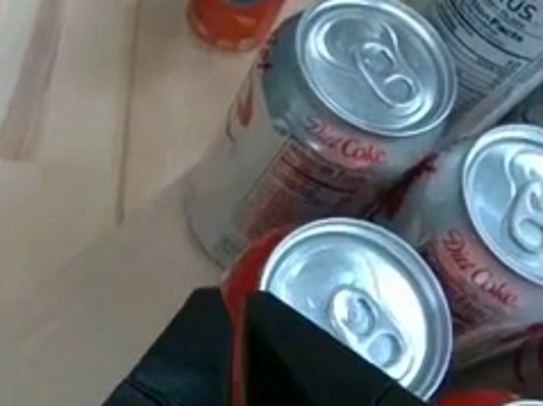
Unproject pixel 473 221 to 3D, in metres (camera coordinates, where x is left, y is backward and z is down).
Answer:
(-0.057, -0.219, 0.005)

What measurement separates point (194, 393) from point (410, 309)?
13.4 cm

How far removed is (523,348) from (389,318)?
84 mm

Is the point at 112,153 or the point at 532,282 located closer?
the point at 532,282

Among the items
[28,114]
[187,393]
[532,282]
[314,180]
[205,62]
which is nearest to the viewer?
[187,393]

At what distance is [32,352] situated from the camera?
27.7cm

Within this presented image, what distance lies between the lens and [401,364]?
0.19 m

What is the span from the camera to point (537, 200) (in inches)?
9.08

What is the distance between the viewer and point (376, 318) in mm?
194

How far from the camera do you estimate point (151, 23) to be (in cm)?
53.8

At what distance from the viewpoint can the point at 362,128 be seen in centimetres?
22.3

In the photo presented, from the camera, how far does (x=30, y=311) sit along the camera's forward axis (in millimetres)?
284

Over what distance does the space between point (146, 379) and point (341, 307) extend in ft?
0.40

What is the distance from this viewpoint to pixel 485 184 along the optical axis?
22.9 cm

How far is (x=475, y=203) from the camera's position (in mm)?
224

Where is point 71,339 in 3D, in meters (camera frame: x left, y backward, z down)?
(0.079, -0.284, 0.054)

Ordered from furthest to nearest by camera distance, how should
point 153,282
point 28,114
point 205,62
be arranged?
point 205,62 → point 28,114 → point 153,282

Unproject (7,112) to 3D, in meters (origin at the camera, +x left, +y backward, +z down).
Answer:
(0.174, -0.470, -0.060)

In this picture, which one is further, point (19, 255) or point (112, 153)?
point (112, 153)

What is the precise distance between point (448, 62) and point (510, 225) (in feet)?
0.19

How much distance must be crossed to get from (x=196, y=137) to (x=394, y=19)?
0.28 m

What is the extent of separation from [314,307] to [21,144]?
331 mm

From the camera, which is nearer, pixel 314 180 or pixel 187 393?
pixel 187 393
